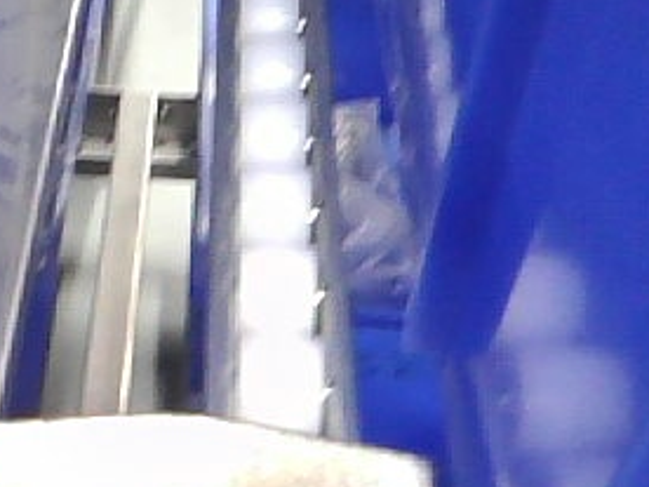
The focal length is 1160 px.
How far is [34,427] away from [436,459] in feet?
0.723

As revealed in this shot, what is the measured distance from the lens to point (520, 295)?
25.3 cm

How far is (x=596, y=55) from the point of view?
0.696ft

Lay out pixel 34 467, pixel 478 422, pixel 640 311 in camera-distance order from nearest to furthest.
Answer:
pixel 34 467 < pixel 640 311 < pixel 478 422

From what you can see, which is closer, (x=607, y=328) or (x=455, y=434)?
(x=607, y=328)

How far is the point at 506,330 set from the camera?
0.262m

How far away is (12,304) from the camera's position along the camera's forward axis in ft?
0.942

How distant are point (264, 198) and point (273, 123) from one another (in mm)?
47

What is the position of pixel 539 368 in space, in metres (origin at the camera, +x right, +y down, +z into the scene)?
(0.042, 0.025, 0.239)

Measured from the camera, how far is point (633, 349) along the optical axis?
0.626 feet

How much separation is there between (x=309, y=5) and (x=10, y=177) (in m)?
0.186

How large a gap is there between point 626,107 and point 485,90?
0.203ft

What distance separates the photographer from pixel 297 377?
302mm

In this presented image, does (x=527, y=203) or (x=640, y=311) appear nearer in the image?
(x=640, y=311)

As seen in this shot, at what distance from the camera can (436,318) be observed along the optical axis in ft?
1.004

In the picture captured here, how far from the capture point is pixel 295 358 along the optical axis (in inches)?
12.10

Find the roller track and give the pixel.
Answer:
(271, 158)

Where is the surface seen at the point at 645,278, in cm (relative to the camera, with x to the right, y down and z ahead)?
(4.7, 0.6, 18.6)
